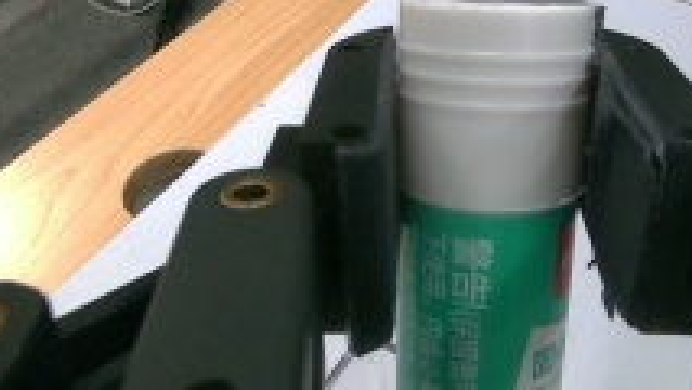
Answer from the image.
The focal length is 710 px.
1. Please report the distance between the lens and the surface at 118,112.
40.0 cm
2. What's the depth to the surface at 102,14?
152.1 cm
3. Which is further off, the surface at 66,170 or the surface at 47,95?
the surface at 47,95
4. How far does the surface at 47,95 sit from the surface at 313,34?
107.1 cm
